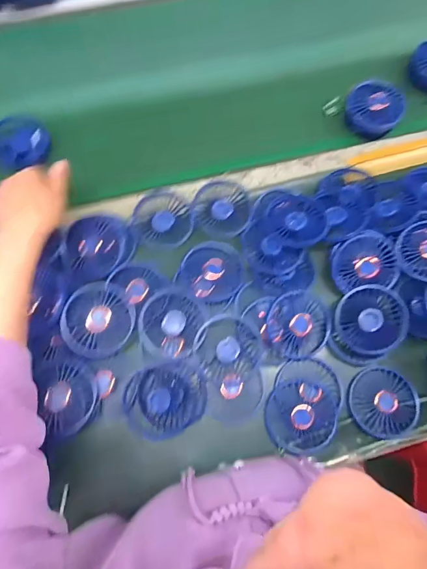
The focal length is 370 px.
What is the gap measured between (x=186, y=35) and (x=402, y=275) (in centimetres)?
53.8

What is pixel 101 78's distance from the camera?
0.645 meters

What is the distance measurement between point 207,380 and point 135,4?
616 millimetres

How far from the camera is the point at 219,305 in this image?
51.1 centimetres

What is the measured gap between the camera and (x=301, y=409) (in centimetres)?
46.6

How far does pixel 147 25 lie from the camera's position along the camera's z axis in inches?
25.01

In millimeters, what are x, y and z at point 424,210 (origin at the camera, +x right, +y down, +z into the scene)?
(297, -104, 526)

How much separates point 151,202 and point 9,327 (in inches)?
10.67

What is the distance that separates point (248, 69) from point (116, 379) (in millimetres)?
579

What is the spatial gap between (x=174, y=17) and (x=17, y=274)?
0.520 metres

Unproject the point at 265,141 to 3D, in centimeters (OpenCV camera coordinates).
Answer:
(10.0, -27.5, 72.0)

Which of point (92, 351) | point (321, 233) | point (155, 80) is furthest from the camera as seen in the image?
point (155, 80)

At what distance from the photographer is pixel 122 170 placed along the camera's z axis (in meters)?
0.712

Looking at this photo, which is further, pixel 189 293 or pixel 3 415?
pixel 189 293

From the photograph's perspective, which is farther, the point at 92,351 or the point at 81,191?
the point at 81,191

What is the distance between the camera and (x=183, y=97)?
692 millimetres

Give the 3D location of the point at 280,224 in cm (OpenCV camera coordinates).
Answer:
(9.4, -8.4, 52.9)

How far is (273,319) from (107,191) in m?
0.418

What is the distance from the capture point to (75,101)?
63.4cm

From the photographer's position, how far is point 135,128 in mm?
695

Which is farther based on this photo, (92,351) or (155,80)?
(155,80)

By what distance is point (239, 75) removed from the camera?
2.224ft

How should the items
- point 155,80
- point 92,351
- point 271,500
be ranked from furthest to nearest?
1. point 155,80
2. point 92,351
3. point 271,500
